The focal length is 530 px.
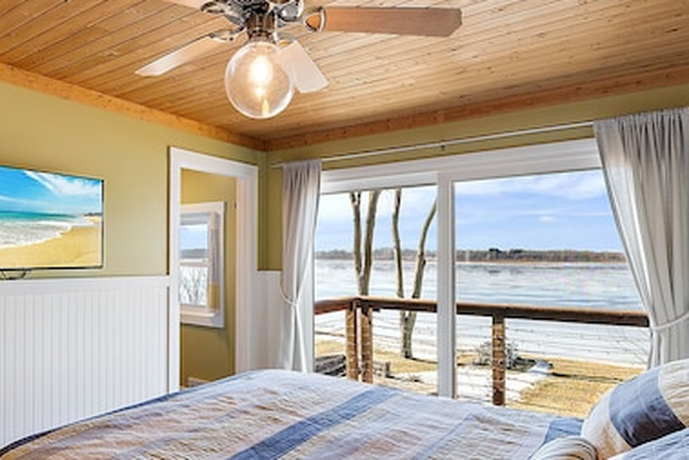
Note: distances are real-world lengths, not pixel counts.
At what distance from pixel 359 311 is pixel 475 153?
5.22 feet

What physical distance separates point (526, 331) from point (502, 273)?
0.41m

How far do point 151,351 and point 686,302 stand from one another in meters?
3.11

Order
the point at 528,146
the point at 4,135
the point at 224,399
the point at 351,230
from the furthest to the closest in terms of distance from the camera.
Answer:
1. the point at 351,230
2. the point at 528,146
3. the point at 4,135
4. the point at 224,399

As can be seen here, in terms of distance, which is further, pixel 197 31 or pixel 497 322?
pixel 497 322

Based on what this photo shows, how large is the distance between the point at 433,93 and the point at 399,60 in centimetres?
64

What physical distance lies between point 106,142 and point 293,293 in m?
1.86

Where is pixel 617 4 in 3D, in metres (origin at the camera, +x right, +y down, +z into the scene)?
(1.05, -0.89, 2.34)

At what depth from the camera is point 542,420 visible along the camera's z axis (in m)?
2.10

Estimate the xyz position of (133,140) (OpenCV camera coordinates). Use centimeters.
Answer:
(-141, -59, 335)

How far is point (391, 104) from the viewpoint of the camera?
11.8ft

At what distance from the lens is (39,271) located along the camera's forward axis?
8.90 ft

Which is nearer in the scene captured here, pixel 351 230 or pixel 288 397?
pixel 288 397

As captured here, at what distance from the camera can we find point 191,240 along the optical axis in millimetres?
5064

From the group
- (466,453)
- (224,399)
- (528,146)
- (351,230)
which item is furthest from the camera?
(351,230)

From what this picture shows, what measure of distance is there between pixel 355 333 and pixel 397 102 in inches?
77.1

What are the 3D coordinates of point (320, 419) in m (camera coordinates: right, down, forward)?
(-0.10, 0.70, 1.96)

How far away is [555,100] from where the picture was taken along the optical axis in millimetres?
3455

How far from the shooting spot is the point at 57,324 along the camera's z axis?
9.15 feet

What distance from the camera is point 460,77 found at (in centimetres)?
313

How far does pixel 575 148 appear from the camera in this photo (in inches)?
135

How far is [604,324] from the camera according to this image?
3473 millimetres

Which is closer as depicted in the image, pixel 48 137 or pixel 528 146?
pixel 48 137
